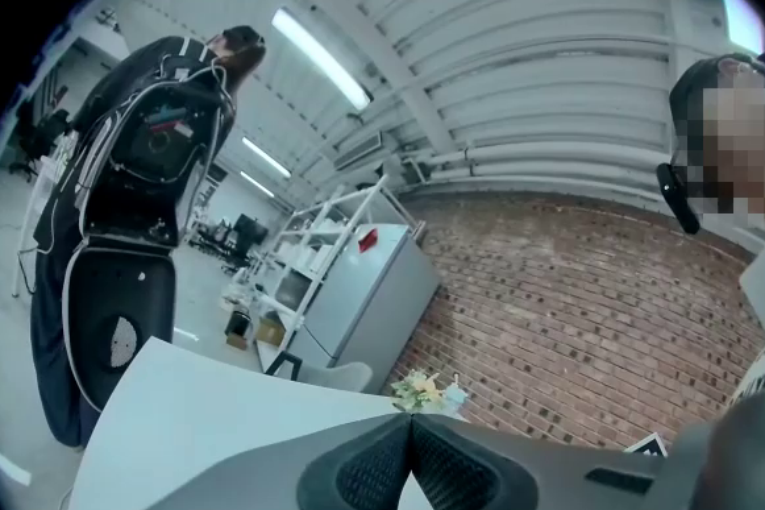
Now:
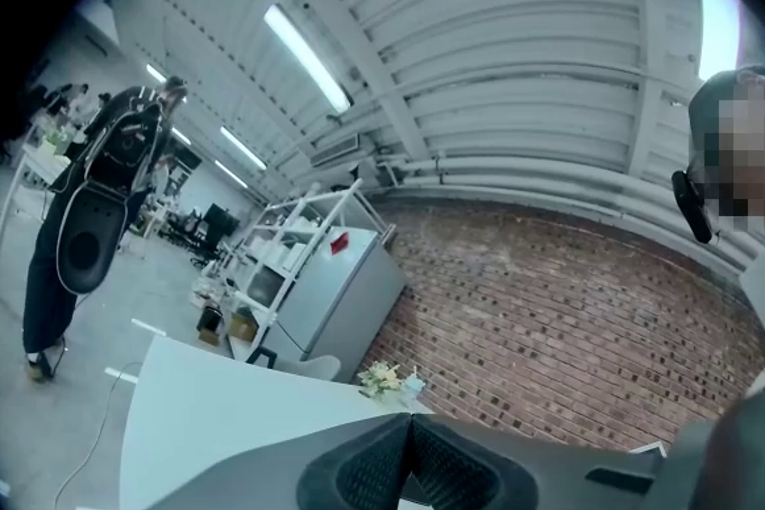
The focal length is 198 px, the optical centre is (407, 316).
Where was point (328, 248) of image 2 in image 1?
[356, 247]
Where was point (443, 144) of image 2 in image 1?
[469, 135]
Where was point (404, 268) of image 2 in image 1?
[438, 266]
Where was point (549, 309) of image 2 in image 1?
[601, 306]
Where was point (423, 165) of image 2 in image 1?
[450, 157]
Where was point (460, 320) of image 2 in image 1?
[502, 321]
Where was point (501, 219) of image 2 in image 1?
[539, 209]
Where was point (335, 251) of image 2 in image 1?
[363, 249]
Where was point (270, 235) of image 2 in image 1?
[297, 239]
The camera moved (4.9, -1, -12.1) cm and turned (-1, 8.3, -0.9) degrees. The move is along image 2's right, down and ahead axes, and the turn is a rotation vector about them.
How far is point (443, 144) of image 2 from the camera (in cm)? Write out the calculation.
Same point in image 1: (469, 135)
Lens distortion: too large to triangulate
Depth ≈ 167.1 cm
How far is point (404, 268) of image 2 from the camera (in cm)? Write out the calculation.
Same point in image 1: (438, 266)
Lens distortion: small
With the camera's turn undone = (438, 266) rotated by (1, -8.3, 0.9) degrees = (410, 263)
Shift in x = 410 − 404 = 6 px, too small to triangulate
Depth ≈ 178.9 cm
